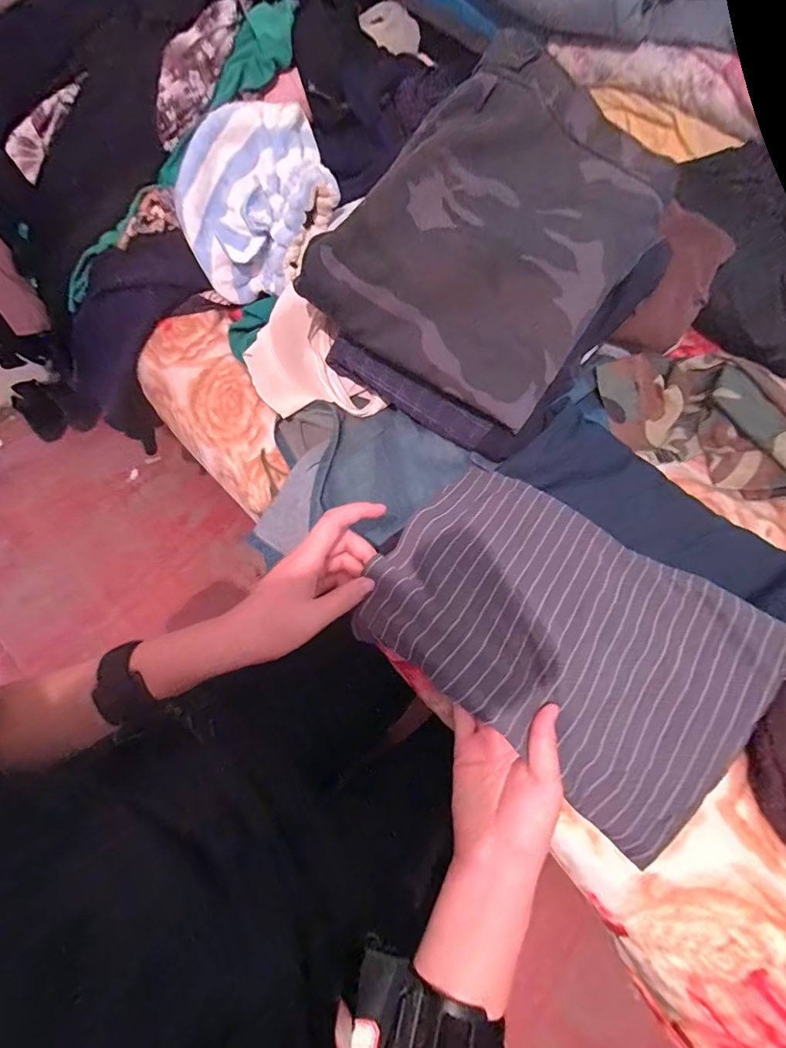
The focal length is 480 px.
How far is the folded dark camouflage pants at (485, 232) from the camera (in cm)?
47.8
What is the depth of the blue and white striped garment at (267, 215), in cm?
60.6
